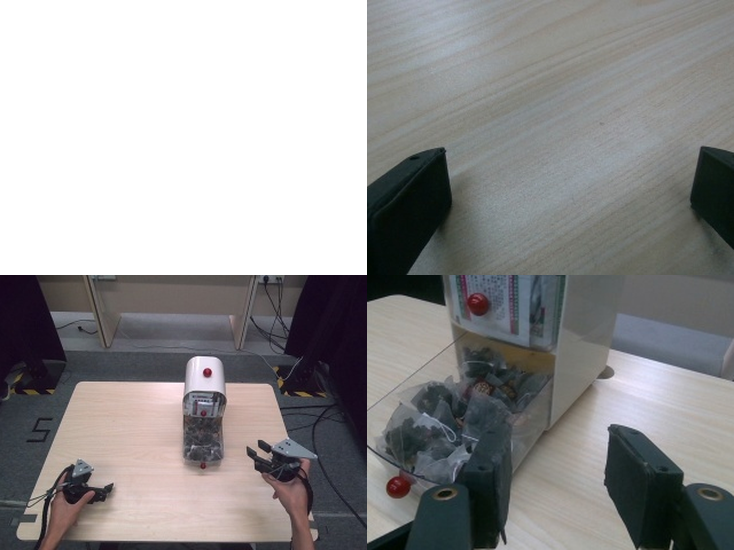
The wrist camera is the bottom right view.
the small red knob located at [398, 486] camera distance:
21.3 cm.
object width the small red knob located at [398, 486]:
1.6 cm.
